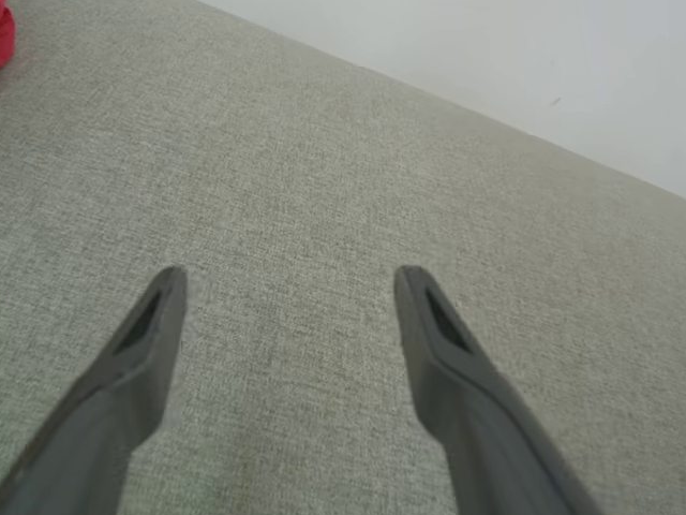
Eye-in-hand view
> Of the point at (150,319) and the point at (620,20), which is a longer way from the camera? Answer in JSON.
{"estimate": "point at (620,20)"}
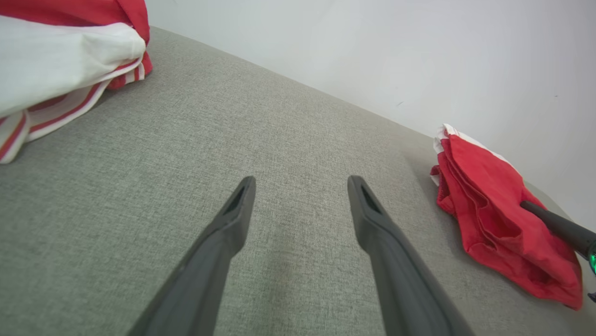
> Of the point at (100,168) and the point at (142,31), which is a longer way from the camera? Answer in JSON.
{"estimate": "point at (142,31)"}
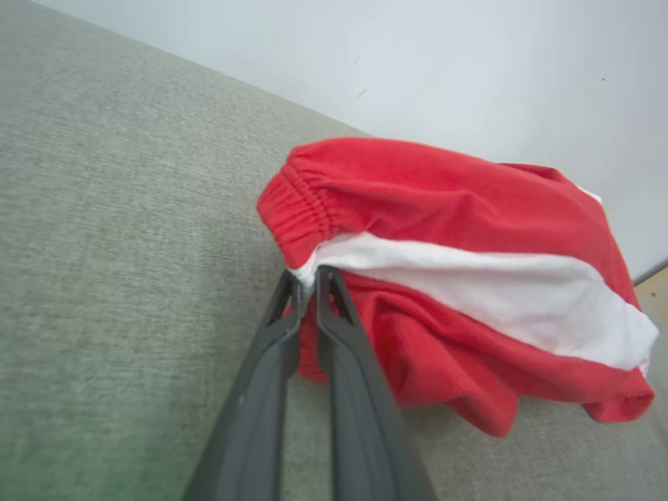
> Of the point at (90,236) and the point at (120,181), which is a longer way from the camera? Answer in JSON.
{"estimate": "point at (120,181)"}
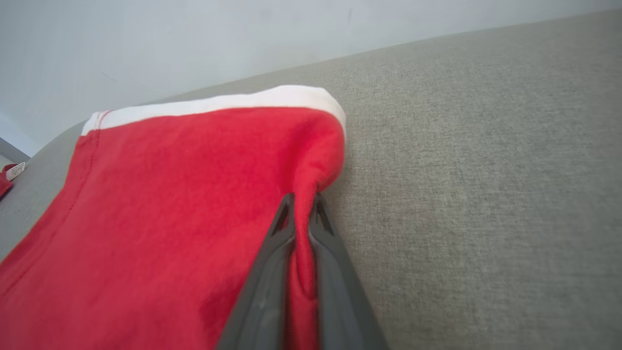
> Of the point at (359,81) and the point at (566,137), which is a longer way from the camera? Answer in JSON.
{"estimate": "point at (359,81)"}
